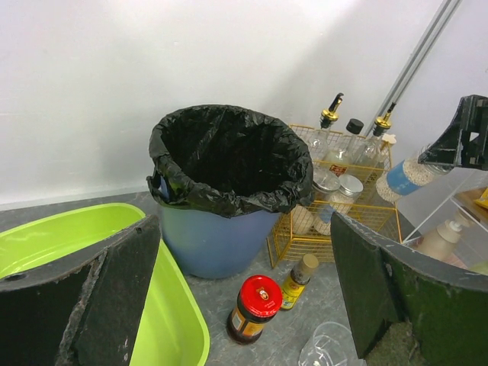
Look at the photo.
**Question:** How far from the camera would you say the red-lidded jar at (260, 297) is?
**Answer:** Looks like 451 millimetres.

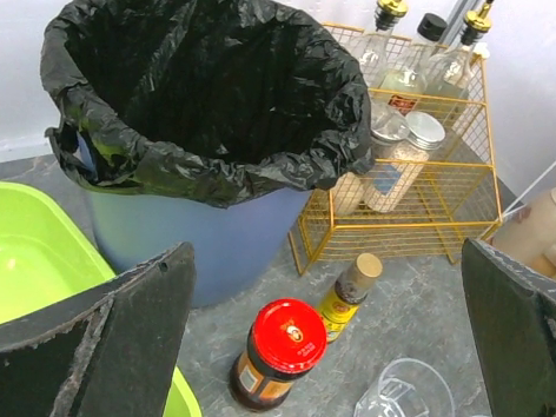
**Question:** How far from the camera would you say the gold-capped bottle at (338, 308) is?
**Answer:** Looks like 490 millimetres.

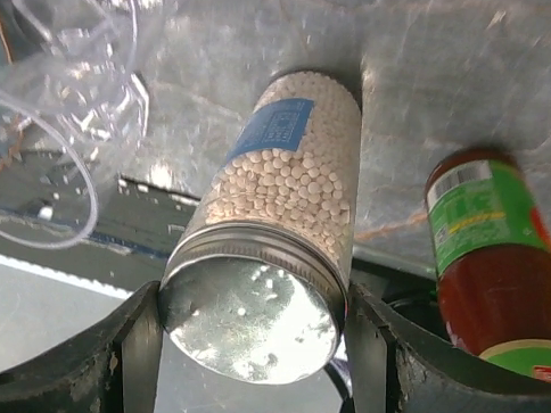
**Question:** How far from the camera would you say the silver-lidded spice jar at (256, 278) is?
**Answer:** Looks like 124 millimetres.

